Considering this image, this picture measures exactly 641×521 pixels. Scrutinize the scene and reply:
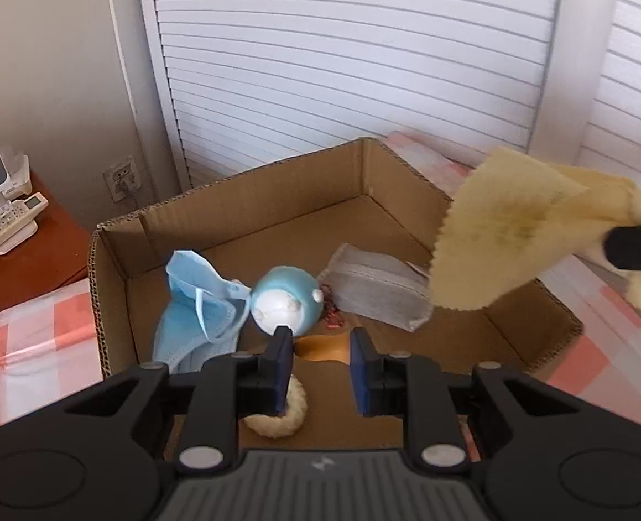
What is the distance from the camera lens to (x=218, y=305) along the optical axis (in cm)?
25.5

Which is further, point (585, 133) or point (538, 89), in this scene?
point (538, 89)

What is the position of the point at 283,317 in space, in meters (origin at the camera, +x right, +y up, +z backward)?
(-0.022, -0.035, -0.250)

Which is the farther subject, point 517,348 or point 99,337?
point 517,348

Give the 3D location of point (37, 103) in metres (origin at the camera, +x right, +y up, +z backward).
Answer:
(-0.544, 0.292, -0.612)

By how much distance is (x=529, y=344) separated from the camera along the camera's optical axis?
0.244 m

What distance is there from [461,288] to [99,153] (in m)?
0.851

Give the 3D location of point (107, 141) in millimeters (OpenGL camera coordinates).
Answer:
(-463, 252, -784)

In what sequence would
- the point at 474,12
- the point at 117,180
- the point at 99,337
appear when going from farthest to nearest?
1. the point at 117,180
2. the point at 474,12
3. the point at 99,337

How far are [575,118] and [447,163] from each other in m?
0.165

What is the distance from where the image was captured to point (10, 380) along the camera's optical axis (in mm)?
260

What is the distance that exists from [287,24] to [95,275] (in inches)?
16.98

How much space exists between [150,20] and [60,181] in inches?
15.02

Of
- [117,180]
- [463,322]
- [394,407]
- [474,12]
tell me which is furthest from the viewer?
[117,180]

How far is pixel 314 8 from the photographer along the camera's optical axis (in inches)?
17.98

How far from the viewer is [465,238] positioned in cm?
16.5

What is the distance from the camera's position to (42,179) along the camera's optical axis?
0.697 metres

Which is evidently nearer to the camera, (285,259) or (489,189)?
(489,189)

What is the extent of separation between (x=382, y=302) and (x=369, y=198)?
0.143 meters

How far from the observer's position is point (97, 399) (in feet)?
0.245

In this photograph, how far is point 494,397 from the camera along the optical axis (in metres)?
0.077

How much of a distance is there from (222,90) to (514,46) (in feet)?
1.663

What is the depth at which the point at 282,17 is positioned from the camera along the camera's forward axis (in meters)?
0.496
